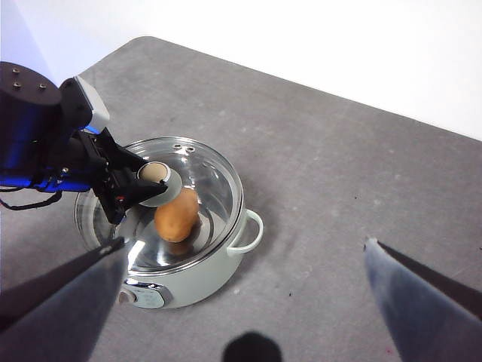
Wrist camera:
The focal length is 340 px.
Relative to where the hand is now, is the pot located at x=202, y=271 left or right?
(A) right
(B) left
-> B
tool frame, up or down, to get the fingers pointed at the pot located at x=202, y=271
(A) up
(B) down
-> B
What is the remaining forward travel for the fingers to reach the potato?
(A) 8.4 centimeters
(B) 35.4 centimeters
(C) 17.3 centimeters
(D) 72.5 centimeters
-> B
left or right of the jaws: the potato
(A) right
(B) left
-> B
